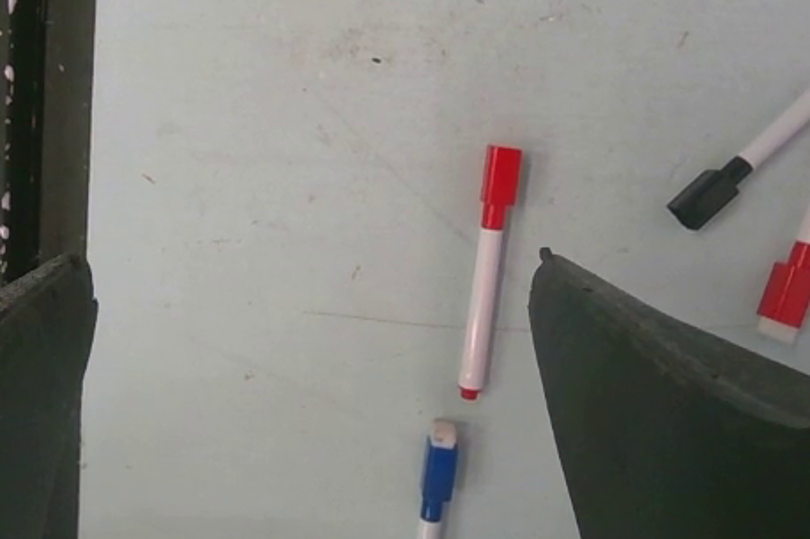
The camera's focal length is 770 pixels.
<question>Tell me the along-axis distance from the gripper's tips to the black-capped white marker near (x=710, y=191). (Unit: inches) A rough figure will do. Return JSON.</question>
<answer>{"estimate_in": 4}</answer>
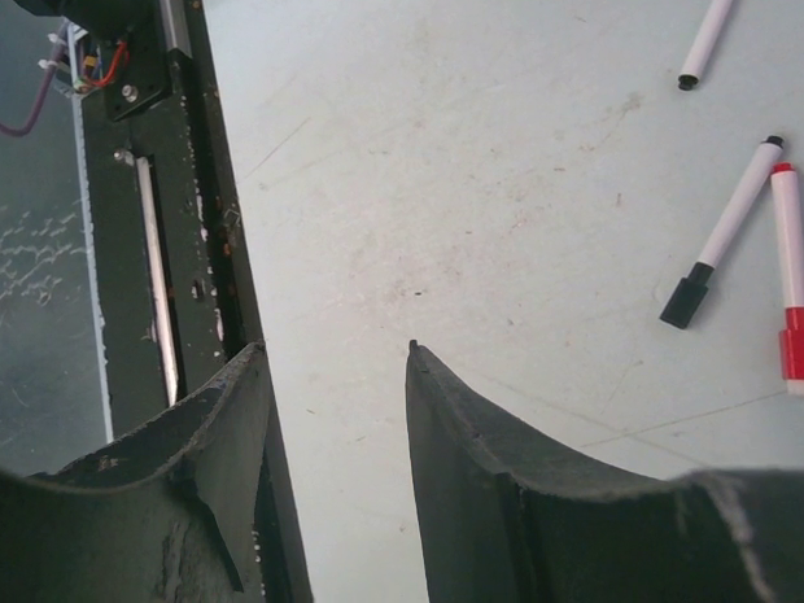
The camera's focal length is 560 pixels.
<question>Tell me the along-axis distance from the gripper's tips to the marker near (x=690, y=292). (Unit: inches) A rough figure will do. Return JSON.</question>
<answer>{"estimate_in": 4}</answer>
